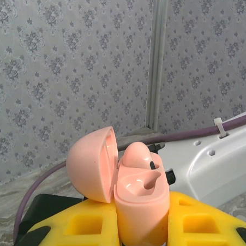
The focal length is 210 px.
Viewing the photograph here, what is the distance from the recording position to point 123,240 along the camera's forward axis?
0.074 m

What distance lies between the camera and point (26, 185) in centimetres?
59.1

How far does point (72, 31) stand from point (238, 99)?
0.573 meters

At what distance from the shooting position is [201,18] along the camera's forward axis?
72.4cm

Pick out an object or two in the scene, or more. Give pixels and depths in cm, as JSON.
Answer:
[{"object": "case", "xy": [142, 223], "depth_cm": 6.9}, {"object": "lid", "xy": [90, 165], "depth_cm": 7.1}]

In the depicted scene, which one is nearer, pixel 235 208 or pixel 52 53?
pixel 235 208

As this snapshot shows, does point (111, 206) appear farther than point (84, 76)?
No

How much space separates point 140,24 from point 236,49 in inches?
13.97

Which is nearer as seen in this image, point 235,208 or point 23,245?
point 23,245

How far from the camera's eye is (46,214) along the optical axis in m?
0.202

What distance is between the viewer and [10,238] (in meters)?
0.443

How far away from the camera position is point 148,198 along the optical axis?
0.070 m

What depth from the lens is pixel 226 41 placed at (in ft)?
2.239

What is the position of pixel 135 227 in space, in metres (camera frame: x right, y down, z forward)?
(0.004, 0.034, 0.070)

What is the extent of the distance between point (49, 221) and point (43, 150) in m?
0.649

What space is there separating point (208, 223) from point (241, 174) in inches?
4.67

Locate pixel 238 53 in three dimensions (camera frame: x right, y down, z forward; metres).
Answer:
(0.373, -0.225, 0.664)

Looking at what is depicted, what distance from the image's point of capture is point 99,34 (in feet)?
2.277
